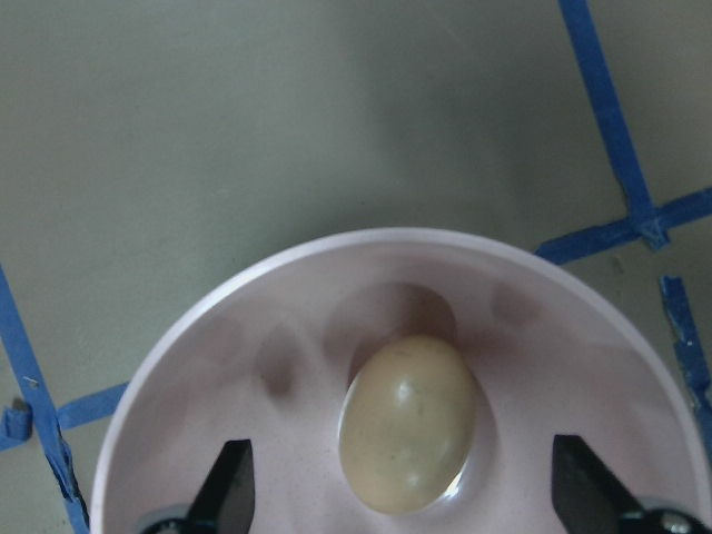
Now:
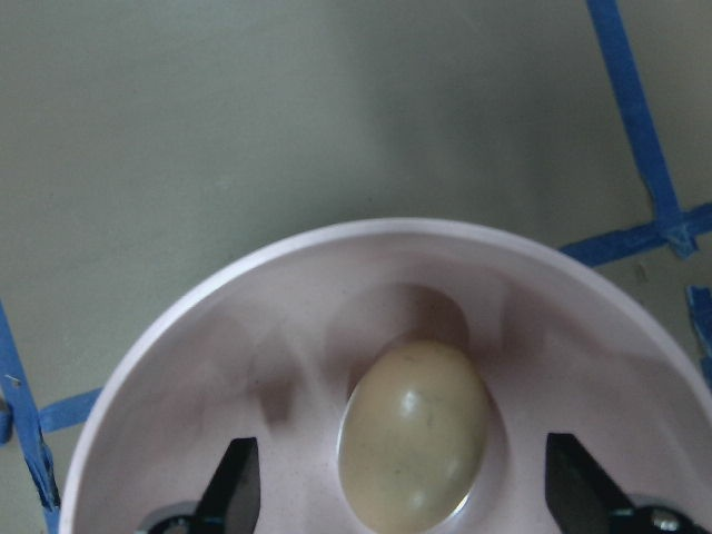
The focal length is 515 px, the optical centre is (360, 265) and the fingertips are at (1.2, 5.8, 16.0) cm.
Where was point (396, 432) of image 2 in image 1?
[390, 421]
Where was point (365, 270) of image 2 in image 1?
[361, 273]
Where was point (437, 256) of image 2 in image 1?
[426, 256]
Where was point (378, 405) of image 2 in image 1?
[374, 397]
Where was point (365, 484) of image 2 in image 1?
[363, 469]
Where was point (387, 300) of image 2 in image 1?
[382, 298]
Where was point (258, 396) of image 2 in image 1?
[264, 390]
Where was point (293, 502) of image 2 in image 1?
[298, 486]
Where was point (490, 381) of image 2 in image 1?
[477, 369]
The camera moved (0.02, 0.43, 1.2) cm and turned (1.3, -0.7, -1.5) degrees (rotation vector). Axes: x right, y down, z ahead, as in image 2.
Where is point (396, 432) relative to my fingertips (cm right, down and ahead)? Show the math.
Match in image 1: (390, 421)
Lens distortion: small
Without the rotation = (390, 421) rotated by (-1.3, 0.7, 1.5) degrees = (392, 435)
Shift in x = 392 - 396 = -4 px, too small to triangulate
Depth by eye ≈ 14.4 cm
Right of the camera = (x - centre x) × depth / focal length = (396 - 360) × 14.4 / 515 = 1.0 cm
Down from the camera = (y - centre y) × depth / focal length = (432 - 265) × 14.4 / 515 = 4.7 cm
Offset = (right, down, depth) - fingertips = (1.0, 4.7, 14.4) - (1.2, 5.8, 16.0) = (-0.2, -1.1, -1.6) cm
Would closing now pinch that exact spot? maybe
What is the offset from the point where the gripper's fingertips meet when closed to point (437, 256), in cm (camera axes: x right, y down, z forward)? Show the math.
Match in image 1: (426, 256)
Lens distortion: small, but the shift is too small to rely on once the turn is undone
Depth by eye ≈ 14.2 cm
Right of the camera = (x - centre x) × depth / focal length = (437 - 360) × 14.2 / 515 = 2.1 cm
Down from the camera = (y - centre y) × depth / focal length = (256 - 265) × 14.2 / 515 = -0.2 cm
Offset = (right, down, depth) - fingertips = (2.1, -0.2, 14.2) - (1.2, 5.8, 16.0) = (0.9, -6.0, -1.8) cm
Would closing now pinch that exact spot? no
